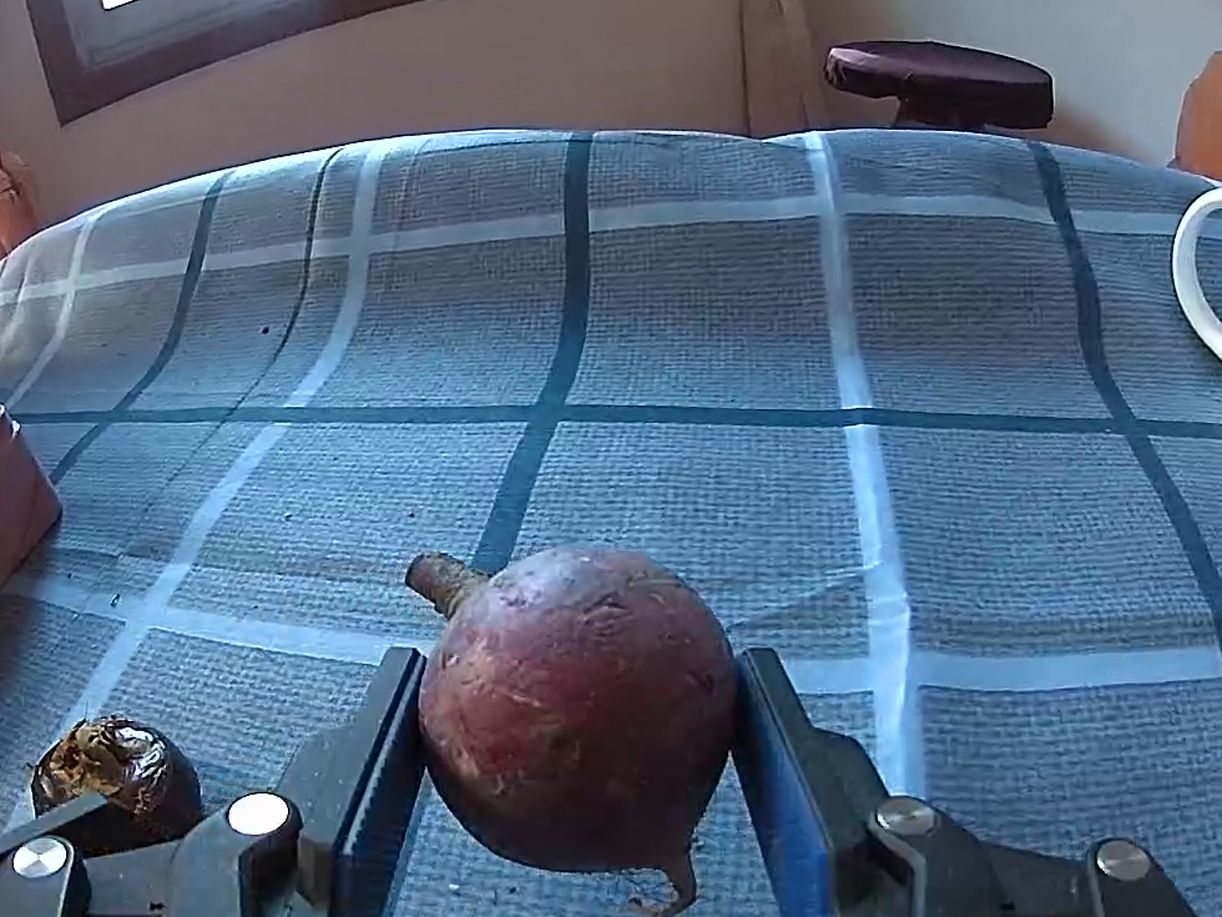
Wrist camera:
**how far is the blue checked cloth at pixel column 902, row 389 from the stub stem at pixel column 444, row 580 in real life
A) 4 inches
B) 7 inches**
B) 7 inches

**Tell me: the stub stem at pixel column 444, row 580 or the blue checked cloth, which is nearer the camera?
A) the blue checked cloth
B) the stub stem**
B) the stub stem

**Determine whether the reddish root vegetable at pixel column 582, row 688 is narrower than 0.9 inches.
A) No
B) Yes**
A) No

